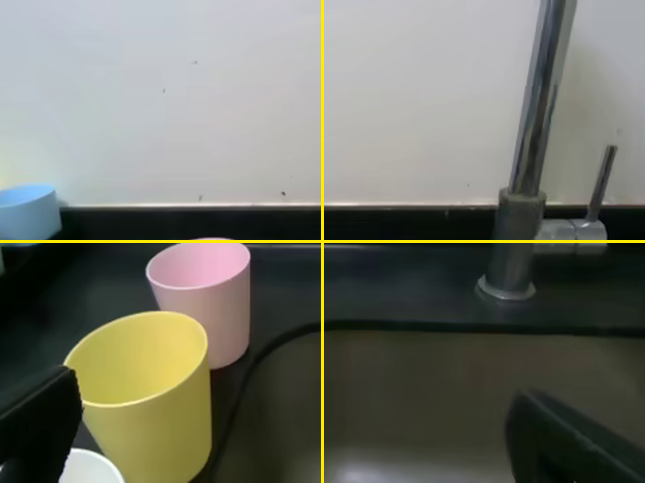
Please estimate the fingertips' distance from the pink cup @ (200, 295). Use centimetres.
20.9
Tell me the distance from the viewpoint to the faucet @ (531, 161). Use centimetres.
34.1
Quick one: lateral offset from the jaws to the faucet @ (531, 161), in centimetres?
18.1 right
